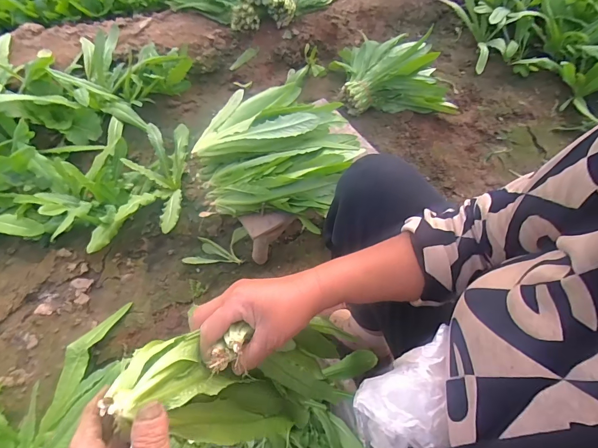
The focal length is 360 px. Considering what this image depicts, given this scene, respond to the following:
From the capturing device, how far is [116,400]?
0.265 m

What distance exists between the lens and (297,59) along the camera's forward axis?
125.9cm

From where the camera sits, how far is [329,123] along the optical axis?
2.477ft

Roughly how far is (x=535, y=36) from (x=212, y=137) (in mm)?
1186

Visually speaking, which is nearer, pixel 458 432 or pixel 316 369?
pixel 458 432

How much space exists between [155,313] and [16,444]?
30.8cm

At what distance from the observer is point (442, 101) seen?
1142mm

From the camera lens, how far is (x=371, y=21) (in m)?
1.294

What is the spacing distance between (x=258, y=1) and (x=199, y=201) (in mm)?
701

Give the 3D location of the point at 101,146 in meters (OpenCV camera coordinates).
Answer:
(-0.557, -0.219, 1.021)

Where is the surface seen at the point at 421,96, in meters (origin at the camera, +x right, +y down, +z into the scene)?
(0.378, -0.394, 1.117)

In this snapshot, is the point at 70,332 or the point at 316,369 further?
the point at 70,332

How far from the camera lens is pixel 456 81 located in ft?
3.999

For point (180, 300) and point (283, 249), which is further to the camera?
point (283, 249)

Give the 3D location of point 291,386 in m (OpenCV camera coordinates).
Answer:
(-0.008, 0.183, 0.408)

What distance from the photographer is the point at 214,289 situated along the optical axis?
0.830 metres

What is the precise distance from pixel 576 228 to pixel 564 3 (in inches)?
56.71

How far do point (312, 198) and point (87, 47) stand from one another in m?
0.949

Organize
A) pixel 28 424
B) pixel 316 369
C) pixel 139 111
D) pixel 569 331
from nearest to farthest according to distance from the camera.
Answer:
pixel 569 331 < pixel 316 369 < pixel 28 424 < pixel 139 111

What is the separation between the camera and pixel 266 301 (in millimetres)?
341

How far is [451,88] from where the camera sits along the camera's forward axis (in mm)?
1191

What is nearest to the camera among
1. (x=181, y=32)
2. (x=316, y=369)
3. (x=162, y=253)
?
(x=316, y=369)

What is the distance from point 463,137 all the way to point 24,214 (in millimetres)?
1197
